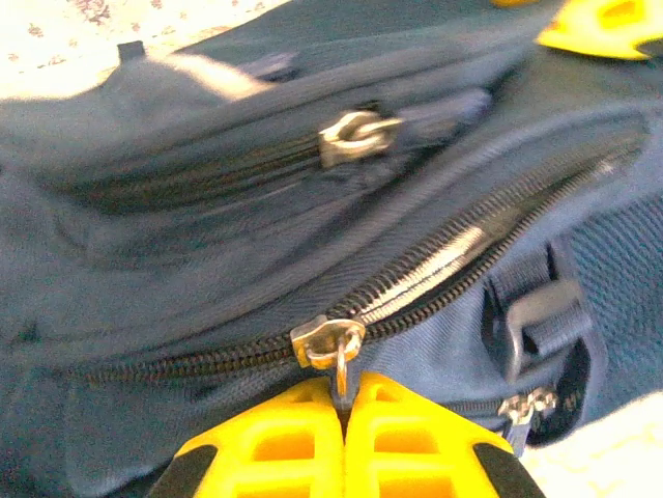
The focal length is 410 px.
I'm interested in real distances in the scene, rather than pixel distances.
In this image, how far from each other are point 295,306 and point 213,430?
0.03 meters

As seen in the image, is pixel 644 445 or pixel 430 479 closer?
pixel 430 479

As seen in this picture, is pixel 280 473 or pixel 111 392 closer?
pixel 280 473

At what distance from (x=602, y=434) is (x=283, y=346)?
255mm

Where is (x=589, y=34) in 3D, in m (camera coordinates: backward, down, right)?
(-0.103, -0.055, 0.067)

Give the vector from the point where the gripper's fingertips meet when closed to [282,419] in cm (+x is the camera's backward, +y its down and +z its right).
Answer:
(2.1, -0.4, -1.0)

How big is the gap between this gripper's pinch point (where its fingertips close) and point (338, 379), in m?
0.01

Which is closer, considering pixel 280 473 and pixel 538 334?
pixel 280 473

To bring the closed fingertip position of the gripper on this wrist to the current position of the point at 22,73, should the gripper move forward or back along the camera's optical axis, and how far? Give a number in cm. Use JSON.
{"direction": "forward", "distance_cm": 29.9}

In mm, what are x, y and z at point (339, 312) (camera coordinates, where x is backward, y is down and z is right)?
(-86, 13, 2)

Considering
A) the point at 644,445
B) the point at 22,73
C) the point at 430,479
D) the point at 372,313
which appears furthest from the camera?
the point at 22,73

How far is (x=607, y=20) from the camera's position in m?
0.10

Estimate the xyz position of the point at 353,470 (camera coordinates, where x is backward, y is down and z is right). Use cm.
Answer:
(-5.7, 3.1, 0.4)

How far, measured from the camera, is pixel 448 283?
91 millimetres

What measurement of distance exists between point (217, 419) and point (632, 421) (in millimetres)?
276

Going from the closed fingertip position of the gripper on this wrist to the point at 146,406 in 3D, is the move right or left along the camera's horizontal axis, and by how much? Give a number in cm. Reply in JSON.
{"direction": "left", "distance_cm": 4.6}

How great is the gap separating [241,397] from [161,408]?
0.068 ft

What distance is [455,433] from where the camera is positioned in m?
0.07

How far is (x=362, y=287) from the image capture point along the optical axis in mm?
87

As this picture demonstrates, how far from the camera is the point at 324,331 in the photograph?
0.271ft

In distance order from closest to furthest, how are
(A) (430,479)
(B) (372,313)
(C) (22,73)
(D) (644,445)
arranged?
(A) (430,479) < (B) (372,313) < (D) (644,445) < (C) (22,73)

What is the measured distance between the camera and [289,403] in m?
0.08

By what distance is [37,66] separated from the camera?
408mm

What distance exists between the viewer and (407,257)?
8.8 cm

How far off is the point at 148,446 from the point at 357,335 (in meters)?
0.06

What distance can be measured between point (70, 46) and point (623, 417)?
0.58 meters

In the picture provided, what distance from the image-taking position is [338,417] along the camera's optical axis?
0.07 m
